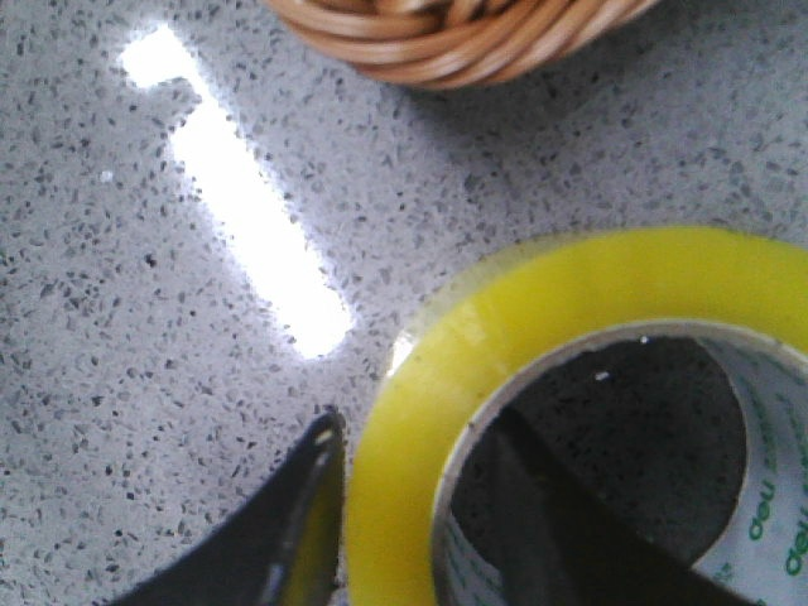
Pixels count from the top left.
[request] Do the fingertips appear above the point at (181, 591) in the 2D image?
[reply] Yes.
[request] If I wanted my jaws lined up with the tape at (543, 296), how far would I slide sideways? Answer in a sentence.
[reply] With respect to the gripper tips, the lateral displacement of the tape at (543, 296) is 2.0 centimeters right.
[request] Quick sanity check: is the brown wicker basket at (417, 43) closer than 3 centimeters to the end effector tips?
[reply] No.
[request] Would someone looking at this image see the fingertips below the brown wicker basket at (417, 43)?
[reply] Yes.
